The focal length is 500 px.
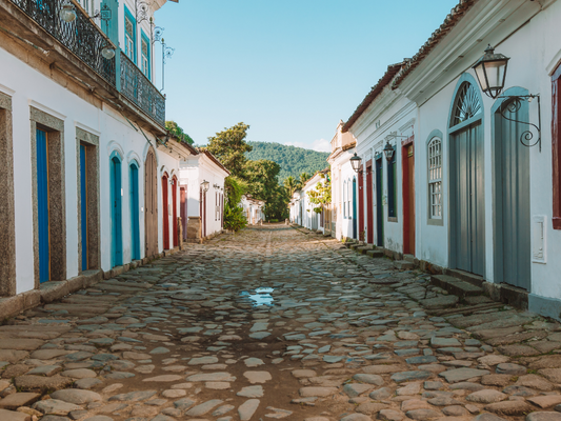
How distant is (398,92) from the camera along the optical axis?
11610mm

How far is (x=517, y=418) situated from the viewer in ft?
9.88

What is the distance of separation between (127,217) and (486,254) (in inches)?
306

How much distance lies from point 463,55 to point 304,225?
127ft

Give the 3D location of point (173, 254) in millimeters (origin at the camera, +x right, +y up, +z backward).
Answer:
(-3362, -1368, -15430)

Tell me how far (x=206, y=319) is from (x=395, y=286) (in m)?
3.61

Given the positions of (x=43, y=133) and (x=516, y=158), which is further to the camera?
(x=43, y=133)

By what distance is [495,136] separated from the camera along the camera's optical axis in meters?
6.34

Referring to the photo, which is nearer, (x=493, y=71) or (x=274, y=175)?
(x=493, y=71)

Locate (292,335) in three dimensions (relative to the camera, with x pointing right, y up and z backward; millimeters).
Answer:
(126, -1367, -5434)

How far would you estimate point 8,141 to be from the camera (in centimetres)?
592

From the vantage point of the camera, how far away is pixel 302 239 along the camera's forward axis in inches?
948

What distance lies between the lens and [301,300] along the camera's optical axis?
7565 mm

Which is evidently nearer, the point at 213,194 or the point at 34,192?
the point at 34,192

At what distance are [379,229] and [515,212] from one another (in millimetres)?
8542

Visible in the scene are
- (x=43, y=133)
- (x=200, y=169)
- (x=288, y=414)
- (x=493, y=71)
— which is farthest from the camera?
(x=200, y=169)

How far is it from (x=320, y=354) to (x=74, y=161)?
5.59 meters

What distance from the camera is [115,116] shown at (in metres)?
10.4

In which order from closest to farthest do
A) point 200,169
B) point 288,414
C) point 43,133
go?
point 288,414 < point 43,133 < point 200,169

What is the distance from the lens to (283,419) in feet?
10.3

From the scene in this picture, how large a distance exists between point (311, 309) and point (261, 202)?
60638mm

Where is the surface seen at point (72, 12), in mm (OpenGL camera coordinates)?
(-2883, 2744, -6783)

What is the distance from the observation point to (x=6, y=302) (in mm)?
5643
